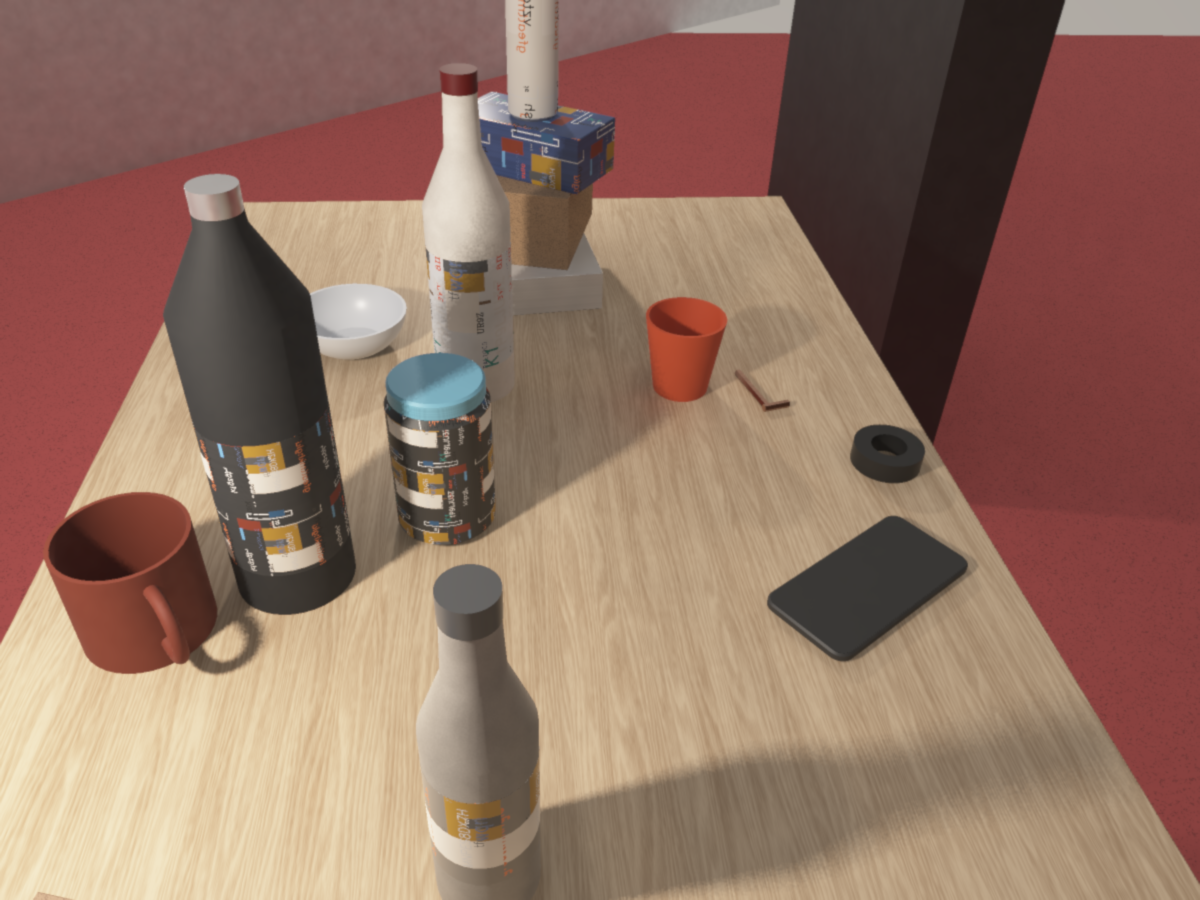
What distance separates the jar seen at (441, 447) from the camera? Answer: 71.2 cm
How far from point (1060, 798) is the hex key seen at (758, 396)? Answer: 45.2 cm
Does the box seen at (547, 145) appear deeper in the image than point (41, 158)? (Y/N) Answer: N
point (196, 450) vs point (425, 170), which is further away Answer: point (425, 170)
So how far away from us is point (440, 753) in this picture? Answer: 45.6 cm
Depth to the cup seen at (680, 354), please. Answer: 90.6 cm
